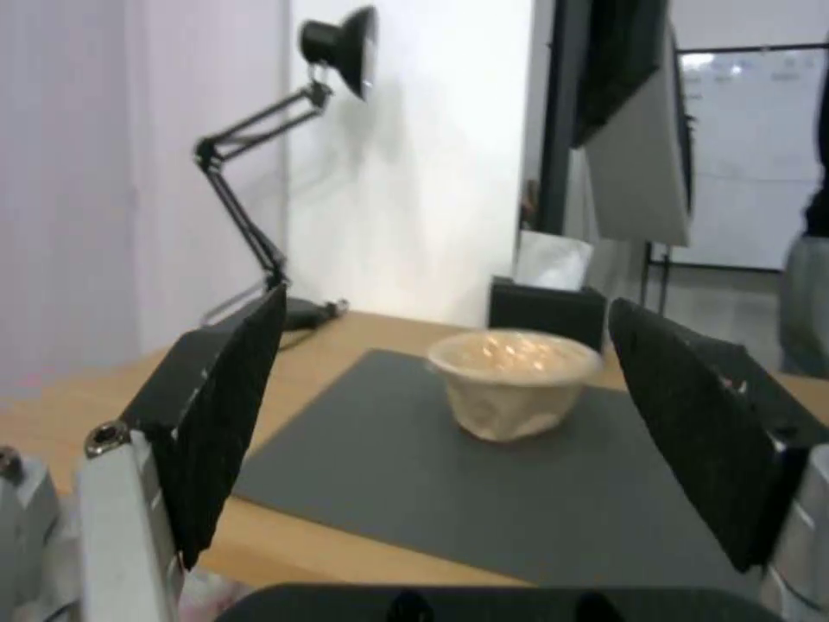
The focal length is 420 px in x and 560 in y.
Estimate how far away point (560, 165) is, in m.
0.965
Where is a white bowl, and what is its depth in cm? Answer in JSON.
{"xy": [514, 381], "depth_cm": 40.7}
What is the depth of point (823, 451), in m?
0.072
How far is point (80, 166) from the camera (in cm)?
89.7
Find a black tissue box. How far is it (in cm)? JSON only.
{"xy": [568, 314], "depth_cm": 71.3}
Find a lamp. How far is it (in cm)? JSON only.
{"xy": [344, 48], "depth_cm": 73.9}
